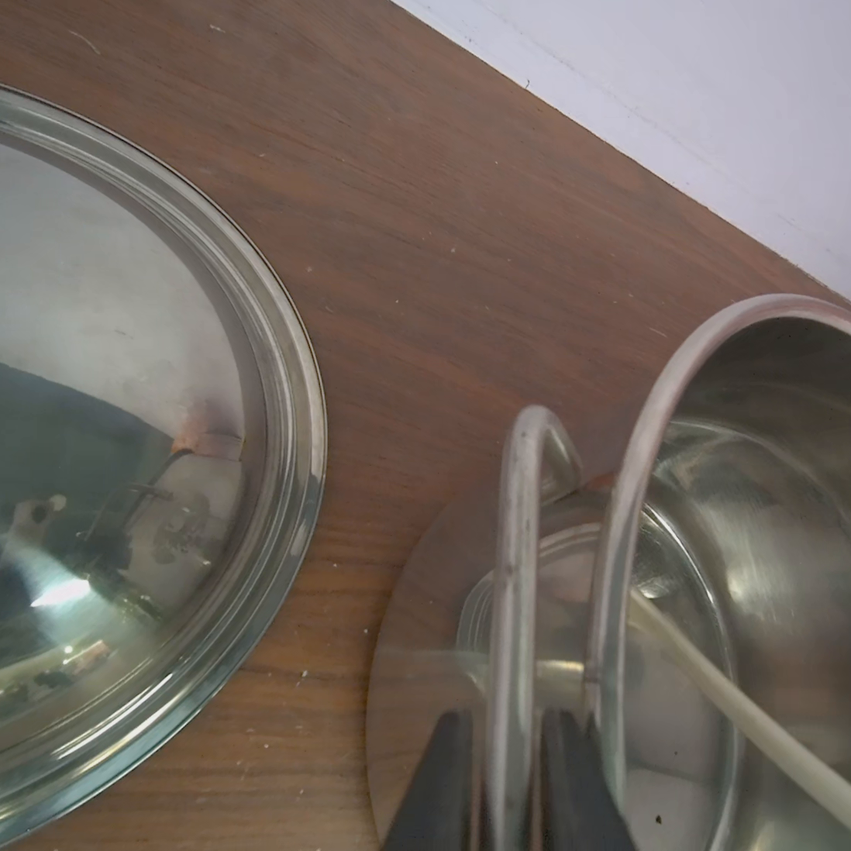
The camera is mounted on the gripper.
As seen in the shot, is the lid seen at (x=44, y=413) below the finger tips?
no
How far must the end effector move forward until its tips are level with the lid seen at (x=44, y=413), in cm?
about 10.0 cm
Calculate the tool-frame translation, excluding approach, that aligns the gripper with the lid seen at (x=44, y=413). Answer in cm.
left 16.1 cm and up 0.4 cm
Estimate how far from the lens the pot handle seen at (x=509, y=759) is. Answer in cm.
about 7.9 cm
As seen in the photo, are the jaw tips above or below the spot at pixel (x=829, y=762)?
above
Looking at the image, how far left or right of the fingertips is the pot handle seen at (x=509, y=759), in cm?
right 0.1 cm
